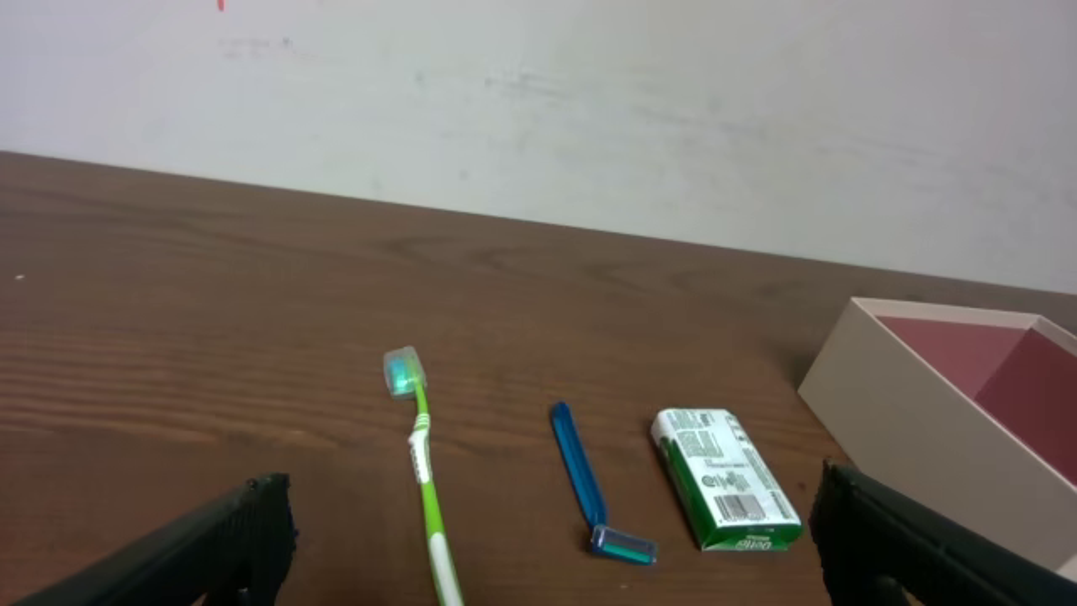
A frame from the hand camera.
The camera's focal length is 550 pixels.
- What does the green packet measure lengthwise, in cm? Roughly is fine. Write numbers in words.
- nine centimetres
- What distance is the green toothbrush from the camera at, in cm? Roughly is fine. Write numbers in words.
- thirty-five centimetres
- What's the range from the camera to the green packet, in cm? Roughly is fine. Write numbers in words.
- twenty-nine centimetres
